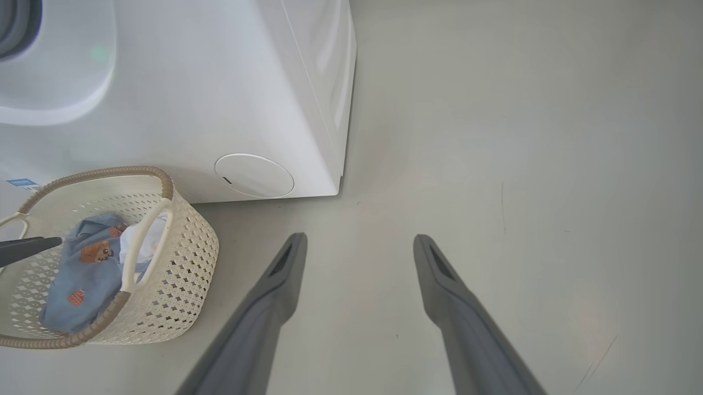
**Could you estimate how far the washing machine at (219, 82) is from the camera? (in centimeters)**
24.7 cm

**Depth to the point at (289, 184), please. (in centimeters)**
38.5 cm

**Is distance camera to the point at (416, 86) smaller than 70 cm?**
Yes

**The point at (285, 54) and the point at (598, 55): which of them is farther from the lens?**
The point at (598, 55)

